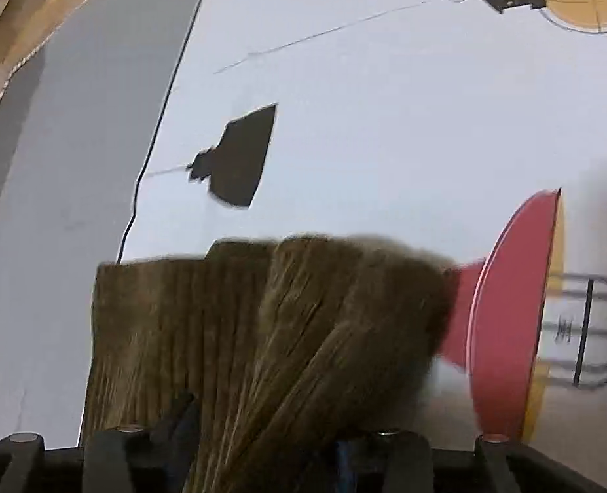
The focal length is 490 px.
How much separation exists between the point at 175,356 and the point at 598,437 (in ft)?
0.45

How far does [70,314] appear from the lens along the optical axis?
1.156ft

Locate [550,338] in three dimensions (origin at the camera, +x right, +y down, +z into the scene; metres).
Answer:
(0.076, 0.026, 0.135)

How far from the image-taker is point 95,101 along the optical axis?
46.2 centimetres

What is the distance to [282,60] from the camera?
0.27m

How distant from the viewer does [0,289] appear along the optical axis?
0.51 meters

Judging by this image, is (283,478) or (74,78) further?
(74,78)

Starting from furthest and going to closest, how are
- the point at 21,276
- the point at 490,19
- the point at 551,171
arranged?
the point at 21,276 > the point at 490,19 > the point at 551,171

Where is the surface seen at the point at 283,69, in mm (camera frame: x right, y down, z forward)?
(-10, -100, 263)

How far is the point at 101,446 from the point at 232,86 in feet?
0.82

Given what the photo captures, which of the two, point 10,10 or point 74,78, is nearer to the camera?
point 74,78

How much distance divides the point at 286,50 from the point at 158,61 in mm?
167

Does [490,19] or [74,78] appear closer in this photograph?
[490,19]

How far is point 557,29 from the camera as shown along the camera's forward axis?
0.526 feet

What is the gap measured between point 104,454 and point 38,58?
95.9cm

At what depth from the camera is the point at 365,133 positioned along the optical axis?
210 mm

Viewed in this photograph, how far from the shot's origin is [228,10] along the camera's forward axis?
12.98 inches

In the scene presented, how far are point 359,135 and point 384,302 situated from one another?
0.10 metres

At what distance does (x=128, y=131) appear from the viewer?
37.8cm

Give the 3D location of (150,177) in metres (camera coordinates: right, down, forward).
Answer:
(-0.104, -0.049, 0.324)

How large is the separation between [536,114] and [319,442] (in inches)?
5.23

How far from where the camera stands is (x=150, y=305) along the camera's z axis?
0.556ft

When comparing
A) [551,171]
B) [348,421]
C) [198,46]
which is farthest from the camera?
[198,46]
